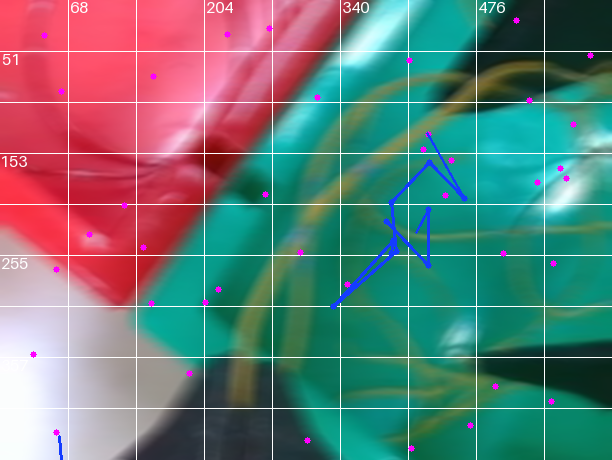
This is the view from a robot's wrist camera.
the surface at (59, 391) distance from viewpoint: 226 mm
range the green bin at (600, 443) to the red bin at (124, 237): 127 mm
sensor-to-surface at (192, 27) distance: 241 mm
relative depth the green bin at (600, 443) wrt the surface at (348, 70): 32 mm
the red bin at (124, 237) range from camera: 162 mm
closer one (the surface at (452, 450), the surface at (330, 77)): The surface at (330, 77)
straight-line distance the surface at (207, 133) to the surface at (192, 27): 86 mm
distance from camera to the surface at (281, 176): 170 mm
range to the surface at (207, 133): 166 mm
